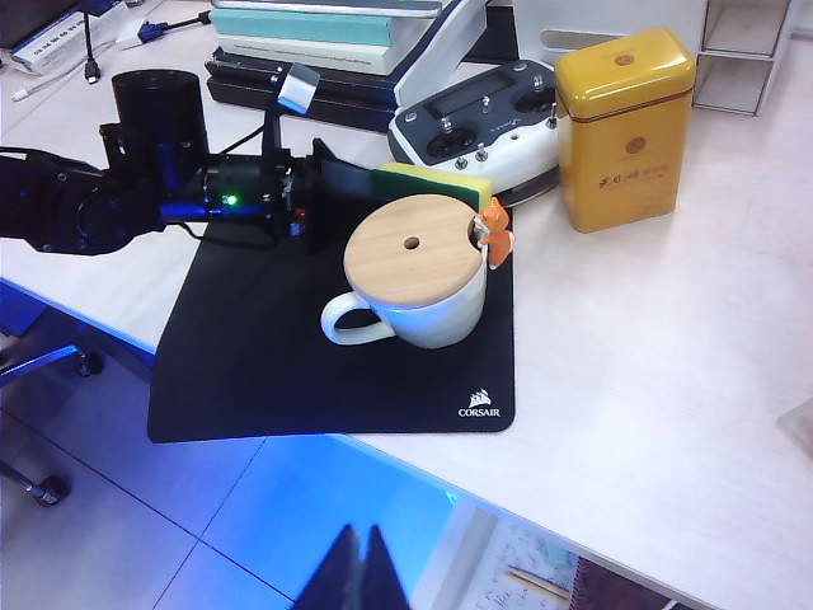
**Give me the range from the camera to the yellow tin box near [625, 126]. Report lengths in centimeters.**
40.5 cm

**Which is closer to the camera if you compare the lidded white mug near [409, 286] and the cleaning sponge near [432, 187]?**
the lidded white mug

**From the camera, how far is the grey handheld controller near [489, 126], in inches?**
20.1 in

